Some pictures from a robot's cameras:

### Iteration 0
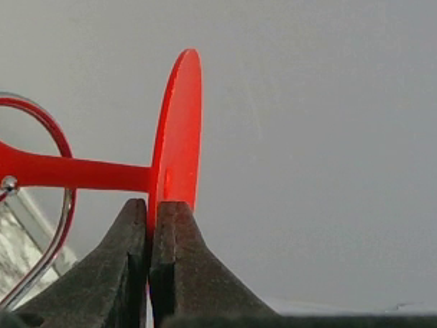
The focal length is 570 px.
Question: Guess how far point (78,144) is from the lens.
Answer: Estimated at 22.1 in.

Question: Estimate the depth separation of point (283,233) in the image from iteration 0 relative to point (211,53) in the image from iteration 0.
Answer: 5.6 in behind.


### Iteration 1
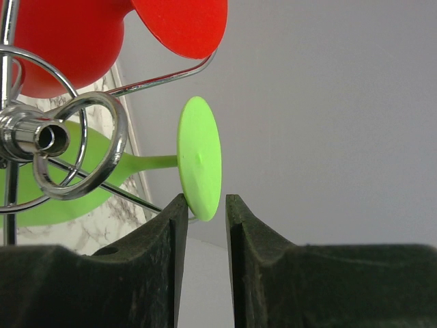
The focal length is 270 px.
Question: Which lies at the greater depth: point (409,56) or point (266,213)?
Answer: Point (266,213) is the farther one.

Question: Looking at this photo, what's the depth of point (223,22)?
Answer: It's roughly 6.0 in from the lens.

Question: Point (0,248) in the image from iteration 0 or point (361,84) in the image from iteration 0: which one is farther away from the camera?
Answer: Point (0,248) in the image from iteration 0 is farther.


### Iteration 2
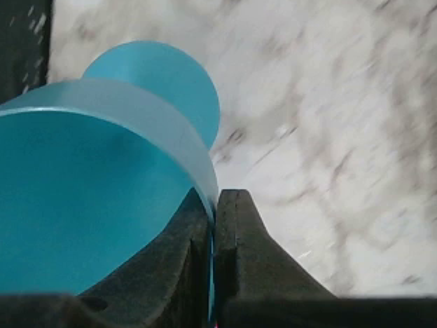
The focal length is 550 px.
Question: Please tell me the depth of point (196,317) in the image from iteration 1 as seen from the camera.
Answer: Close to 19.7 in.

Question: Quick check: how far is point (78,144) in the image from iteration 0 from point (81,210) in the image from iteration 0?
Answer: It comes to 4.9 in.

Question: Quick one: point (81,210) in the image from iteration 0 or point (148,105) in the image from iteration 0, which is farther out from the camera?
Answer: That would be point (81,210) in the image from iteration 0.

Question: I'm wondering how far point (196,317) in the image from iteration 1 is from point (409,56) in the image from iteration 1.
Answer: approx 20.7 in

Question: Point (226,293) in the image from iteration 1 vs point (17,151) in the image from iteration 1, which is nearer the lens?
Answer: Point (17,151) in the image from iteration 1 is closer to the camera.

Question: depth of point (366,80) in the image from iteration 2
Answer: It's roughly 13.6 in from the lens.

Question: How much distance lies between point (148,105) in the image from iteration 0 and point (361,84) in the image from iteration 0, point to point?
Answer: It's about 7.2 in.

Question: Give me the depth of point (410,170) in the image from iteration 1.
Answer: 14.5 in.

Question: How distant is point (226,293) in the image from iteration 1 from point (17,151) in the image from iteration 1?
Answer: The distance is about 20.8 in.

